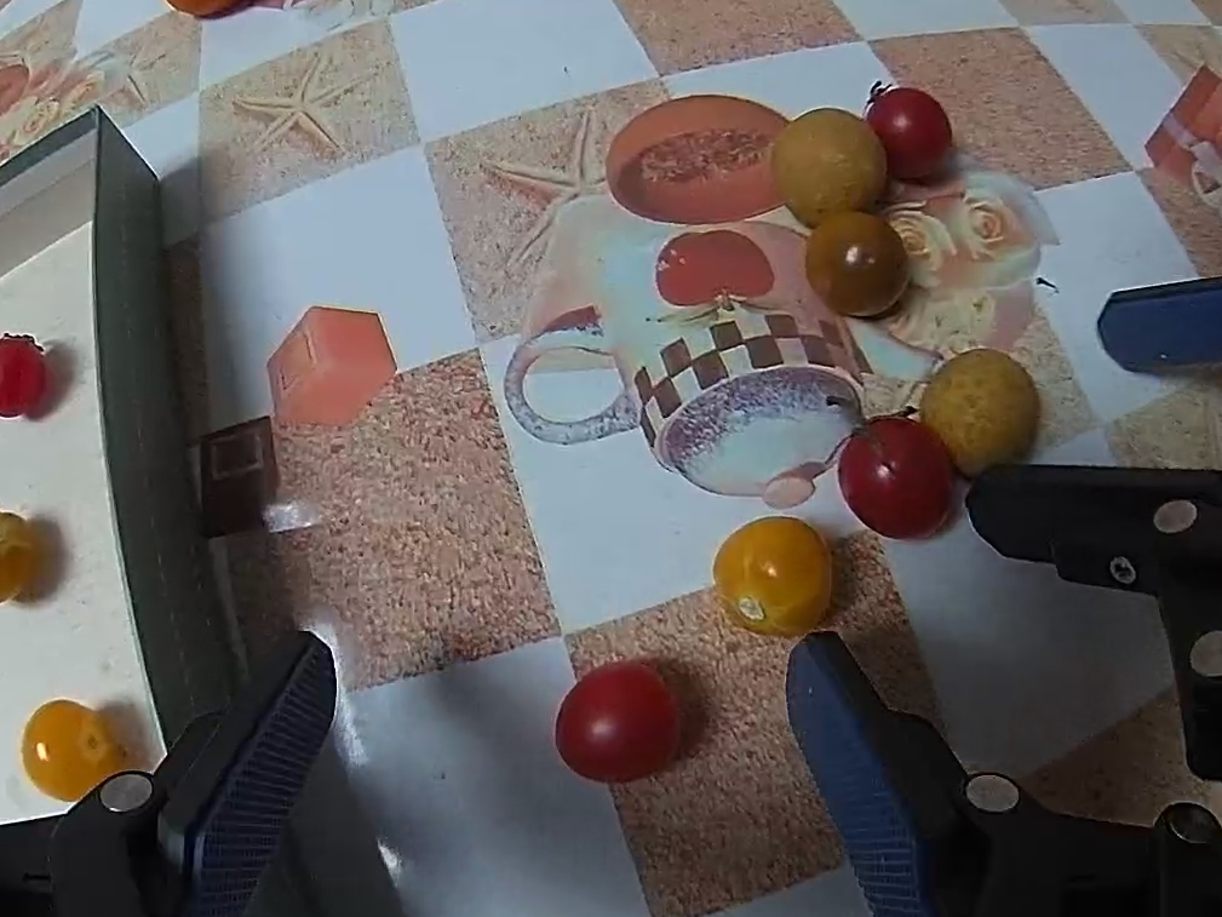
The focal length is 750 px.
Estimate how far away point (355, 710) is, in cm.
13.8
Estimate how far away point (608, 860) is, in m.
0.124
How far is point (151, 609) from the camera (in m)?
0.118
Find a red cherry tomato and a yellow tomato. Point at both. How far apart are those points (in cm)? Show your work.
Red cherry tomato: at (615, 728), depth ≈ 11.6 cm
Yellow tomato: at (770, 569), depth ≈ 12.2 cm
Offset in the image plane ≈ 3.7 cm
Depth offset = 12.2 - 11.6 = 0.6 cm
Total distance = √(offset in the image plane² + depth offset²) = √(3.7² + 0.6²) = 3.7 cm
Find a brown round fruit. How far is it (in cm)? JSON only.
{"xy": [831, 165], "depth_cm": 14.4}
